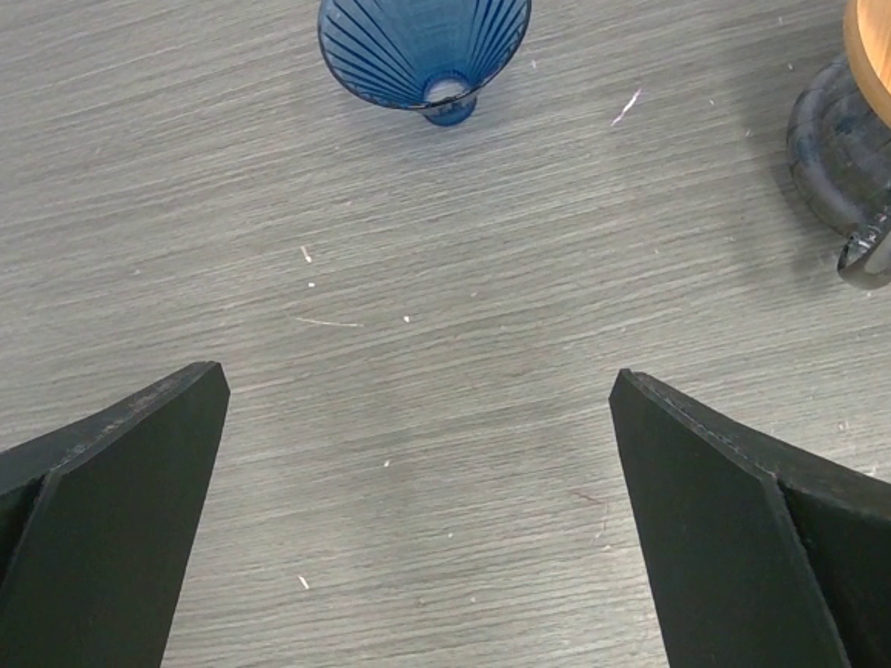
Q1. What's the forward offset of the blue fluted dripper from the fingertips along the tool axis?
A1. 23.5 cm.

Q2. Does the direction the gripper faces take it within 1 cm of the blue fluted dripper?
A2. No.

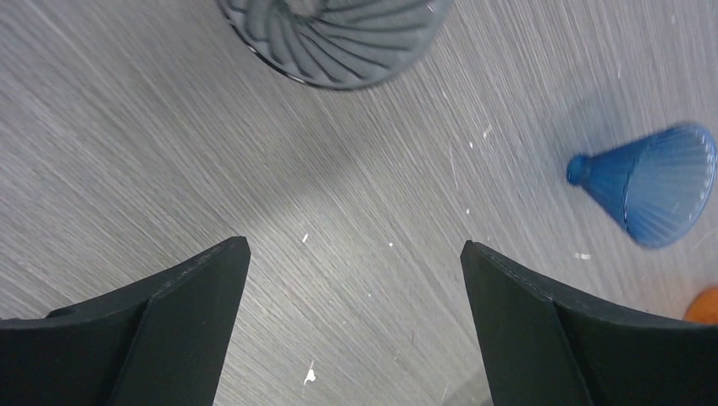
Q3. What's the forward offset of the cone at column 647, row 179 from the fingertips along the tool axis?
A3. 11.1 cm.

